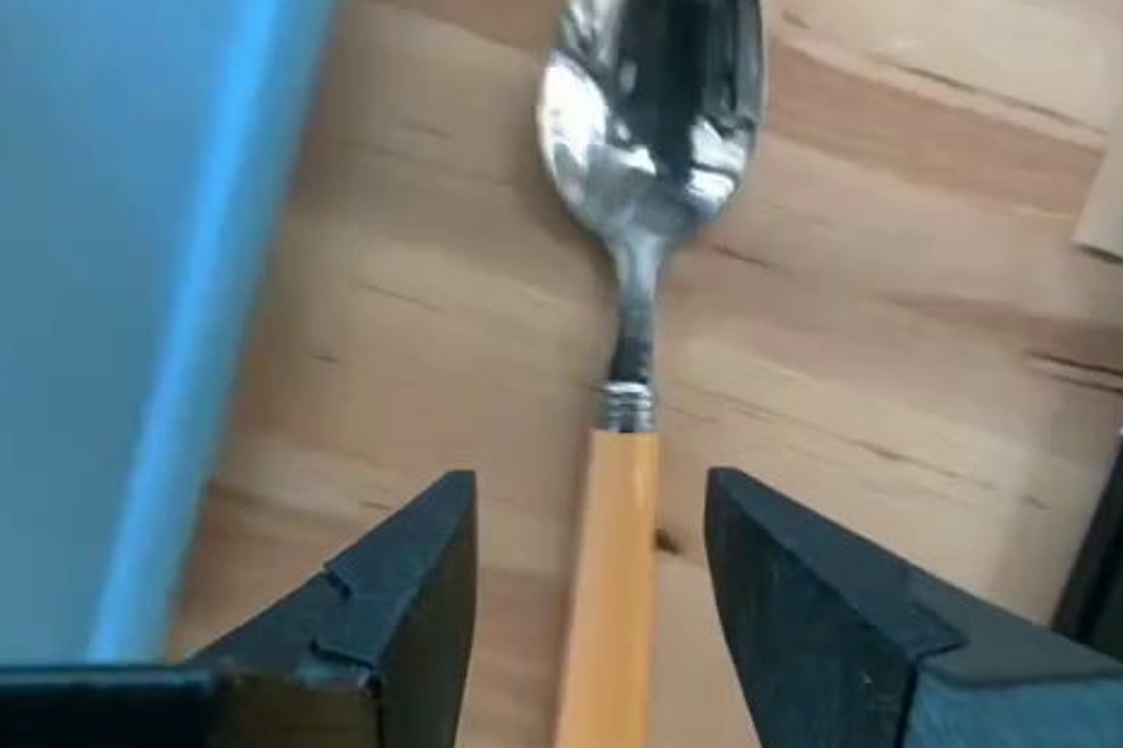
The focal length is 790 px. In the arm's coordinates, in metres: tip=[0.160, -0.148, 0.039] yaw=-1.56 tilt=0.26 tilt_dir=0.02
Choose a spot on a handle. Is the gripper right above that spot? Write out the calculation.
Handle: pixel (604, 681)
Going straight down, the gripper lands at: (574, 428)
Error right in the image ≈ 0.007 m
Error up in the image ≈ -0.056 m
Image right, in the arm's axes = (cos(yaw), sin(yaw)) = (cos(-1.56), sin(-1.56)) = (0.011, -1.000)
Image up, in the arm's axes = (-sin(yaw), cos(yaw)) = (1.000, 0.011)
Move = error right × image right + error up × image up = 0.007 × (0.011, -1.000) + (-0.056) × (1.000, 0.011) = (-0.056, -0.008) m
Goal = tip + move = (0.160, -0.148) + (-0.056, -0.008) = (0.104, -0.156) m
Length of the move = √((-0.056)² + (-0.008)²) = 0.057 m
Lined up (within 0.02 m)? 0.057 ≥ 0.02, so no
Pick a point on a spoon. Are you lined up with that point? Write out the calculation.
Spoon: pixel (652, 73)
Going straight down, the gripper lands at: (574, 428)
Error right in the image ≈ 0.014 m
Error up in the image ≈ 0.070 m
Image right, in the arm's axes = (cos(yaw), sin(yaw)) = (cos(-1.56), sin(-1.56)) = (0.011, -1.000)
Image up, in the arm's axes = (-sin(yaw), cos(yaw)) = (1.000, 0.011)
Move = error right × image right + error up × image up = 0.014 × (0.011, -1.000) + 0.070 × (1.000, 0.011) = (0.070, -0.013) m
Goal = tip + move = (0.160, -0.148) + (0.070, -0.013) = (0.230, -0.161) m
Length of the move = √(0.070² + (-0.013)²) = 0.071 m
Lined up (within 0.02 m)? 0.071 ≥ 0.02, so no
